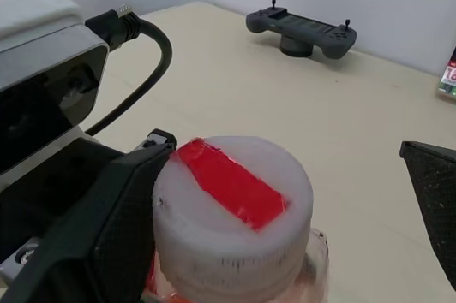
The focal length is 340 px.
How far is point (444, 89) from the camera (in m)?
0.529
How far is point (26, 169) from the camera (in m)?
0.117
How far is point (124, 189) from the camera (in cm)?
6.9
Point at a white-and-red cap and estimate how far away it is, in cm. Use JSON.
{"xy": [232, 206], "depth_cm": 8.0}
